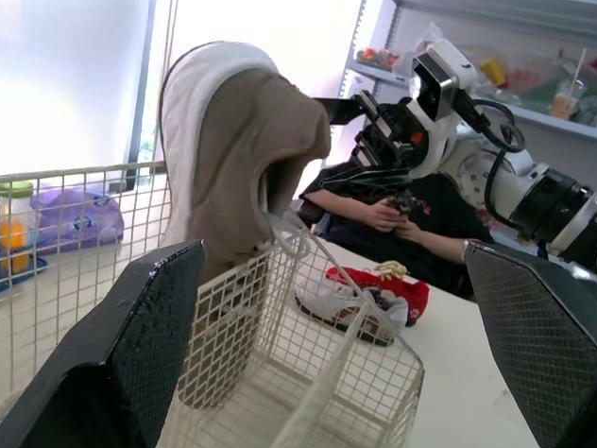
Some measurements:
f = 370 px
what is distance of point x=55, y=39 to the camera around 31.1 inches
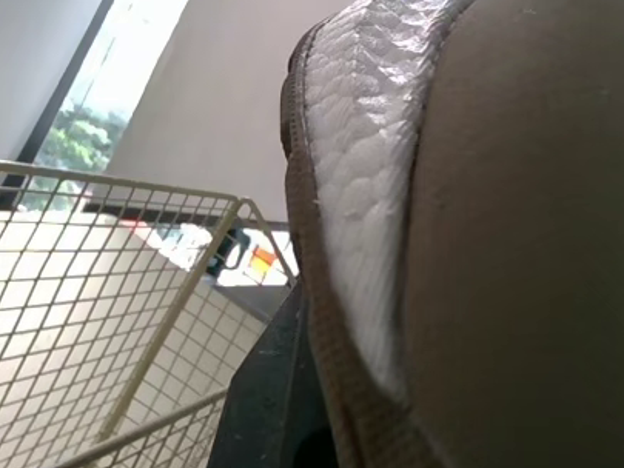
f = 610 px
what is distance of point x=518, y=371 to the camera around 2.5 inches
